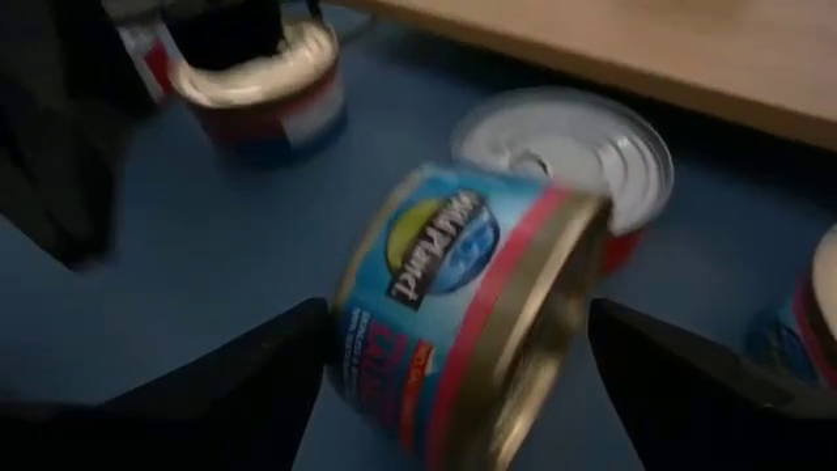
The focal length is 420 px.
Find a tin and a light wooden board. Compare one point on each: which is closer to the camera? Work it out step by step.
Tin: at (461, 305), depth ≈ 8.0 cm
Light wooden board: at (734, 58), depth ≈ 18.9 cm
Compare the depths: 8.0 < 18.9
Closer: tin
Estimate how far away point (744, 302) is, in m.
0.164
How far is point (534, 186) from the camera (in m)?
0.093
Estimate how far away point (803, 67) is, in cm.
18.1
